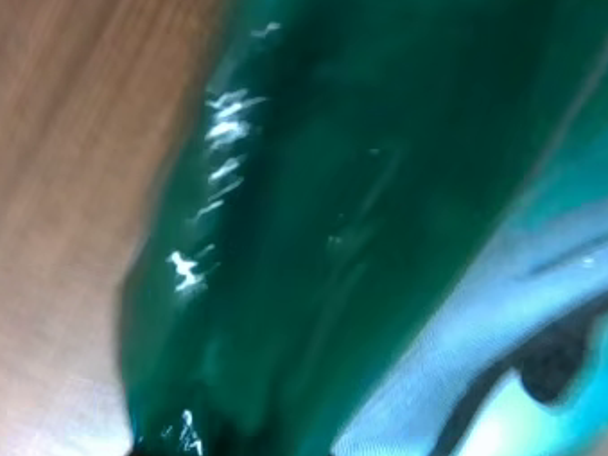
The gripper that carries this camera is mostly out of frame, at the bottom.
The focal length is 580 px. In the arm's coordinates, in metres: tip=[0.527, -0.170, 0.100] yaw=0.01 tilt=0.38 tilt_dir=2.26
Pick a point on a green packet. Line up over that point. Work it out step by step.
Green packet: at (477, 223)
Where the gripper would land: (309, 303)
Offset right in the image ≈ 0.050 m
Offset up in the image ≈ 0.029 m
Image right, in the arm's axes = (cos(yaw), sin(yaw)) = (cos(0.01), sin(0.01)) = (1.000, 0.010)
Image up, in the arm's axes = (-sin(yaw), cos(yaw)) = (-0.010, 1.000)
Move = offset right · image right + offset up · image up = 0.050 · (1.000, 0.010) + 0.029 · (-0.010, 1.000) = (0.050, 0.030) m
Target = tip + move = (0.527, -0.170) + (0.050, 0.030) = (0.577, -0.140) m
Length of the move = √(0.050² + 0.030²) = 0.058 m
Lined up before the move (within 0.02 m)? 0.058 ≥ 0.02, so no
